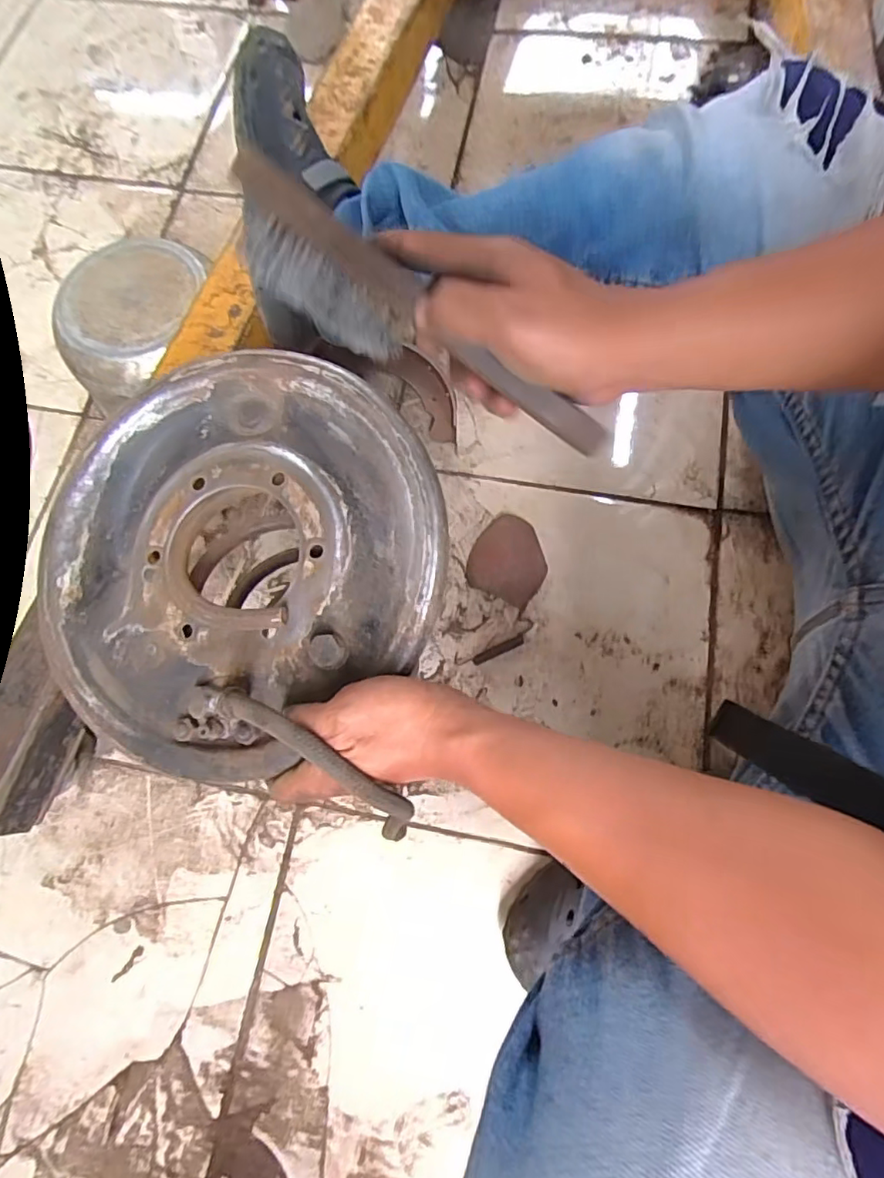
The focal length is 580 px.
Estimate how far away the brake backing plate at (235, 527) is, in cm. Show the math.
Opposite edges: (241, 349), (241, 784)
Physical size across the view ≈ 27.3 cm
Apparent size = 784 - 349 = 435 px
Depth = focal length * physical size / apparent size = 580 * 27.3 / 435 = 36.4 cm
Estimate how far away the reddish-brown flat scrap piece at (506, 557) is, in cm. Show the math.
Opposite edges: (525, 519), (487, 595)
Physical size across the view ≈ 9.7 cm
Apparent size = sqrt((525 - 487)^2 + (595 - 519)^2) = 85 px
Depth = focal length * physical size / apparent size = 580 * 9.7 / 85 = 66.2 cm
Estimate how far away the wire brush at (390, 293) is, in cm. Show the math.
Opposite edges: (231, 168), (607, 437)
Physical size across the view ≈ 24.5 cm
Apparent size = sqrt((607 - 231)^2 + (437 - 168)^2) = 462 px
Depth = focal length * physical size / apparent size = 580 * 24.5 / 462 = 30.8 cm
